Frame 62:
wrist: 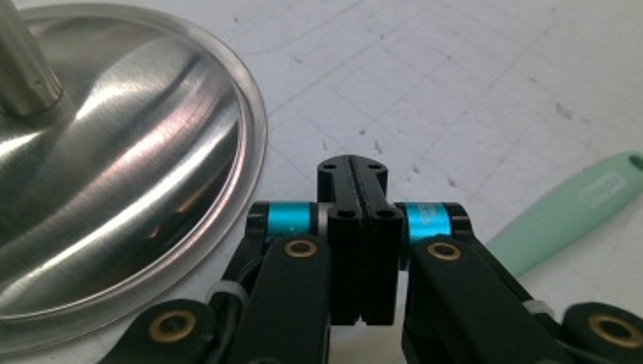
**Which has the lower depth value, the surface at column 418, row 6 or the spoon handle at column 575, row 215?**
the spoon handle at column 575, row 215

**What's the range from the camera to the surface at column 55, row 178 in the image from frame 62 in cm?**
approximately 11.8 cm

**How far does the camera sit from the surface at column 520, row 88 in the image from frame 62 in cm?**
approximately 17.9 cm

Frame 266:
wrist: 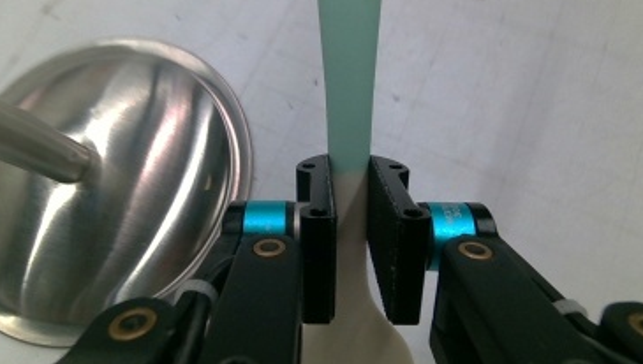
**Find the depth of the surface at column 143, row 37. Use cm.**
approximately 19.5 cm

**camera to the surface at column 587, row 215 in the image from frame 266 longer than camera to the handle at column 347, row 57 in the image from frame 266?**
yes

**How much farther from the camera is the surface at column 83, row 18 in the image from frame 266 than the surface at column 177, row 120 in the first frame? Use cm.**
6.5 cm

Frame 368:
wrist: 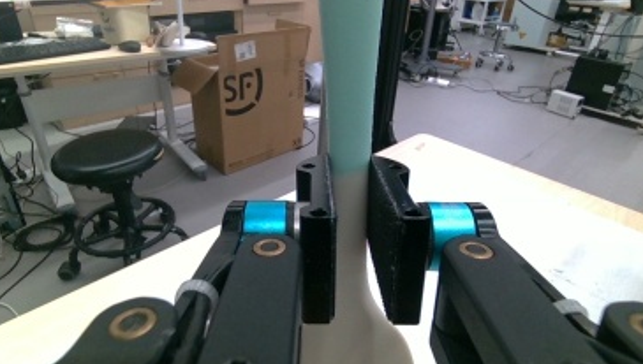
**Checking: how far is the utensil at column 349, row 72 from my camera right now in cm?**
approximately 8.6 cm

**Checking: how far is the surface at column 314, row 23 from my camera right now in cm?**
approximately 322.8 cm

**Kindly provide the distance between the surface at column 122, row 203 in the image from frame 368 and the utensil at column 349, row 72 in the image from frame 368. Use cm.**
approximately 133.8 cm

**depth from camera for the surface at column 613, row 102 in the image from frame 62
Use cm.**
approximately 18.2 cm

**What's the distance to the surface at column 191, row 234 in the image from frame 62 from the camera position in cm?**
approximately 12.0 cm

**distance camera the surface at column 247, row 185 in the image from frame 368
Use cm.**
approximately 186.4 cm

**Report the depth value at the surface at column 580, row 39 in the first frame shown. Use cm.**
approximately 20.8 cm

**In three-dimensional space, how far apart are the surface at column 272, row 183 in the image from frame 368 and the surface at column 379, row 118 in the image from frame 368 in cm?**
approximately 63.1 cm

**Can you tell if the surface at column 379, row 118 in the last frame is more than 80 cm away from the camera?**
yes

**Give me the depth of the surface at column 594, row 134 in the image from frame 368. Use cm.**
approximately 271.5 cm

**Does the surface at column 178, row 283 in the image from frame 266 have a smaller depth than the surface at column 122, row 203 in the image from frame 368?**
yes

